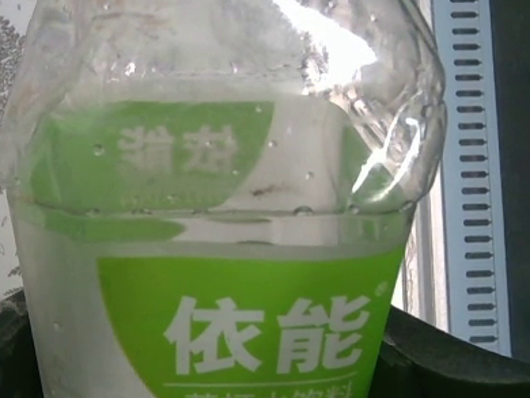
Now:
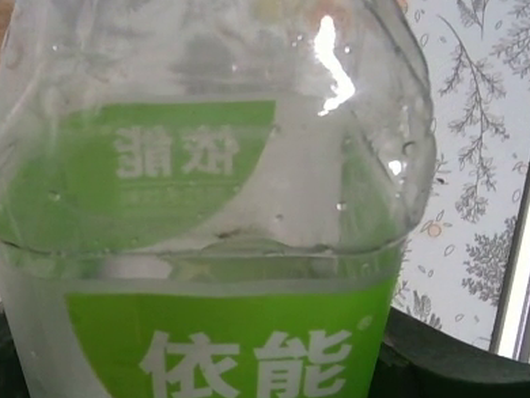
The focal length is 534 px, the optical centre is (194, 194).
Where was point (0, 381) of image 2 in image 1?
on the gripper
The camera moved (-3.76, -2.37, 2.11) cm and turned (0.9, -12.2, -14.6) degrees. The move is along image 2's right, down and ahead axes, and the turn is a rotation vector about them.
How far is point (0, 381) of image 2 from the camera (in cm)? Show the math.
Match in image 1: it moves with the camera, so can't triangulate
Depth: about 7.6 cm
